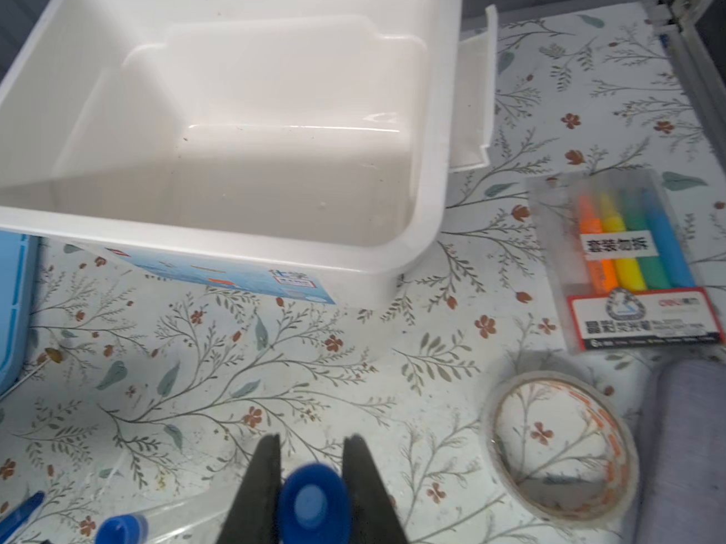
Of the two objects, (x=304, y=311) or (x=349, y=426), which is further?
(x=304, y=311)

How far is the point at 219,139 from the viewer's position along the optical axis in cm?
41.3

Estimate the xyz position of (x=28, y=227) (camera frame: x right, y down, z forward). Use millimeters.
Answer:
(-198, -24, 195)

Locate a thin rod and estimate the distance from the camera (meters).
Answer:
[1, 399], 0.340 meters

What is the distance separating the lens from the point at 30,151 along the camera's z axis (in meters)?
0.26

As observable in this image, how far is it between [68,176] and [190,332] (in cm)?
16.8

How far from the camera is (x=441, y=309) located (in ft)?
1.10

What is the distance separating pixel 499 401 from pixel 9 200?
0.38 meters

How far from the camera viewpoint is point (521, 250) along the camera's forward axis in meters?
0.35

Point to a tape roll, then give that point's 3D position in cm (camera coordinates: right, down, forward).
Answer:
(561,451), at (13.8, 11.9, 29.8)

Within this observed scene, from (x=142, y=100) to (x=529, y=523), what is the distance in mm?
480

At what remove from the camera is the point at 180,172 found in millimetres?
403

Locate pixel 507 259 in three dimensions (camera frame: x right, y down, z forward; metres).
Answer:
(0.123, -0.012, 0.345)

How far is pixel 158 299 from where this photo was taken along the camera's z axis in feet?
1.18

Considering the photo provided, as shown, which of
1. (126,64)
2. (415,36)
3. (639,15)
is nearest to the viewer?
(415,36)

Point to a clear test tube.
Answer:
(311, 520)

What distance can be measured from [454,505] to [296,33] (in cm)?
37.0

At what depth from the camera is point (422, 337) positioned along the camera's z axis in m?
0.33

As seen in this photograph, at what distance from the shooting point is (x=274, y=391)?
32.5 cm

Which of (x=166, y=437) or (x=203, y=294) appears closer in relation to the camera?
(x=166, y=437)
